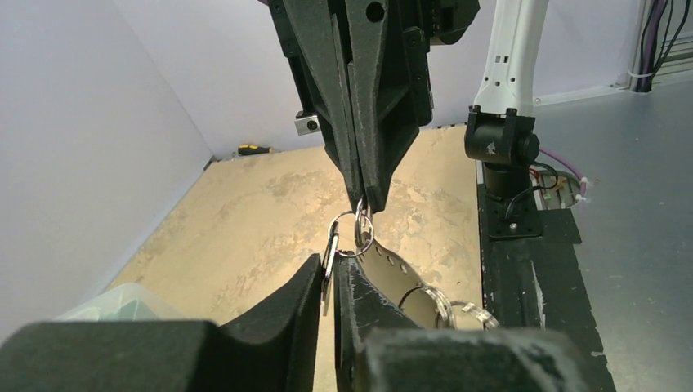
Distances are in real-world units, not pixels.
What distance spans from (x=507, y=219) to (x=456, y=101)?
370mm

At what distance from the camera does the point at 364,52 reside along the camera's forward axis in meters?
0.140

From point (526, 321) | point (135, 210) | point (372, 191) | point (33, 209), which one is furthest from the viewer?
point (135, 210)

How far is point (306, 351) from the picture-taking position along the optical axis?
0.076 meters

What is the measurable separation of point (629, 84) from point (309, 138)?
27.55 inches

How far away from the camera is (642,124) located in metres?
0.576

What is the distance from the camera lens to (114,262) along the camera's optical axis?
0.750 m

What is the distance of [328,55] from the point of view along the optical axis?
144 mm

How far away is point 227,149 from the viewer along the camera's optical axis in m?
1.034

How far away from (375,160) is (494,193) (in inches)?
17.49

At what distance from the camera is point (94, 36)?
2.440 ft

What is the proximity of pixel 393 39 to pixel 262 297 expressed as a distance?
18.68 inches

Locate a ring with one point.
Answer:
(359, 238)

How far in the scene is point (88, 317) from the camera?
0.302 m

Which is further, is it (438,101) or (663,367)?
(438,101)

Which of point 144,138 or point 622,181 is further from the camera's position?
point 144,138

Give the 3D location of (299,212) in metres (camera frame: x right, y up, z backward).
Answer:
(-0.103, -0.027, -0.689)

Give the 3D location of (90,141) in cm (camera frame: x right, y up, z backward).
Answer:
(-54.4, 11.9, -72.1)
